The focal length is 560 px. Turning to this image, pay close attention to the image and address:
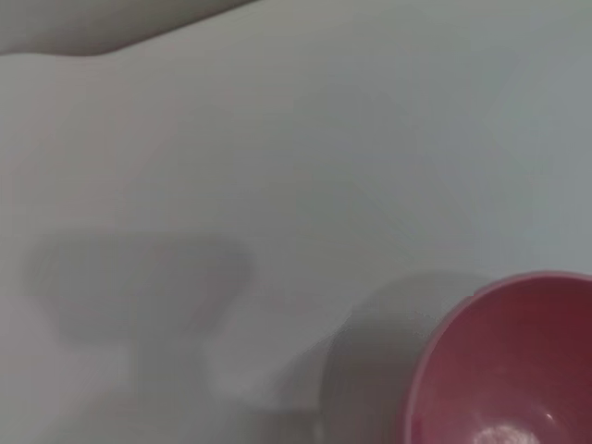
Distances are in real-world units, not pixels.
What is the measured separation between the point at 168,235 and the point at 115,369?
2.70 inches

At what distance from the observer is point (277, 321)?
0.886ft

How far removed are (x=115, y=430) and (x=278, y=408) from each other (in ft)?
0.230

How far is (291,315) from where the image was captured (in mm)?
272

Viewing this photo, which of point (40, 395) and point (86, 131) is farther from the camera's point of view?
point (86, 131)

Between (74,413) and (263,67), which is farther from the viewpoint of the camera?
(263,67)

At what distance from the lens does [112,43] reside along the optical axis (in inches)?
14.13

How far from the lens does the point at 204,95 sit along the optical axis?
0.325 metres

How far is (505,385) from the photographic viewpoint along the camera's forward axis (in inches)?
9.63

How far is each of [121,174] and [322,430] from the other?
16.2cm

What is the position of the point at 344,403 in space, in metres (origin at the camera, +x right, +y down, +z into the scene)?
(0.025, 0.082, 0.257)

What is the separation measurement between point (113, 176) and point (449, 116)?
197 millimetres

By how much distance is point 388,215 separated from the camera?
0.999 ft

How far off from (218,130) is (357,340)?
138mm

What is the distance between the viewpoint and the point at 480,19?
15.04 inches

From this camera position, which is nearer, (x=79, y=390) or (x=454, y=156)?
(x=79, y=390)

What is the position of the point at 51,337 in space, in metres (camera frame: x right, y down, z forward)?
(-0.106, 0.050, 0.253)

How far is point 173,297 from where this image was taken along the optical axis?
269mm

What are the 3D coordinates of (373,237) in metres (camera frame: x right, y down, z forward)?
(0.044, 0.007, 0.297)

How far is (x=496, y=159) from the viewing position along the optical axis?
1.085 ft

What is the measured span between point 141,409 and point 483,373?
0.482ft
